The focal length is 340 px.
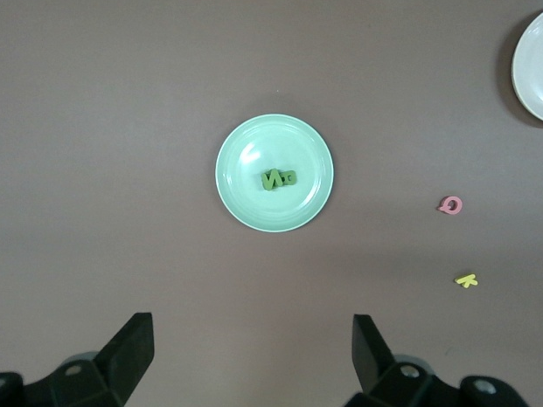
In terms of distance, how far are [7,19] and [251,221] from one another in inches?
21.53

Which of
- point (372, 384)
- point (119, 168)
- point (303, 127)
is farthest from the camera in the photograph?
point (119, 168)

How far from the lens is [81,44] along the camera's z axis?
1.931 feet

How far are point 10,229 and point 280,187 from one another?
505 millimetres

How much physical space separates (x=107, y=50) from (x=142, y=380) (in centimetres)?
61.3

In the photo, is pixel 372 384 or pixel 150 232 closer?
pixel 372 384

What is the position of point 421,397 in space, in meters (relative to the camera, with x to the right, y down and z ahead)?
(0.042, 0.054, 0.093)

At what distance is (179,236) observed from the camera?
61.8 cm

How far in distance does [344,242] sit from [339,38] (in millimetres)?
353

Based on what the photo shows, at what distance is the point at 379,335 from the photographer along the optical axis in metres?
0.128

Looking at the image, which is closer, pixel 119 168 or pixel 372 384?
pixel 372 384

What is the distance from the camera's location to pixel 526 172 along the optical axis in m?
0.587

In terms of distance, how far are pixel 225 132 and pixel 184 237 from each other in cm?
20.3

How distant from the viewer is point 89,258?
2.057 feet

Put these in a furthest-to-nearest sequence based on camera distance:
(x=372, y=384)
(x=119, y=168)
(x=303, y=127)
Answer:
(x=119, y=168), (x=303, y=127), (x=372, y=384)

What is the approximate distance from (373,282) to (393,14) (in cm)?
46.7

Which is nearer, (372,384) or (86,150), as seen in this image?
(372,384)

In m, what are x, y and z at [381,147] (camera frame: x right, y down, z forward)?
(0.193, -0.099, 0.591)

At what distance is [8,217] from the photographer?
62.3 cm

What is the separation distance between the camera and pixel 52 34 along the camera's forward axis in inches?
23.16

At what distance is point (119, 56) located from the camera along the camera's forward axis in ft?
1.931

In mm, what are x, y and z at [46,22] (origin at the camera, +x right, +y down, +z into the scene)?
(-389, -314, 587)

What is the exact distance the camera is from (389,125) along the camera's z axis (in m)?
0.587
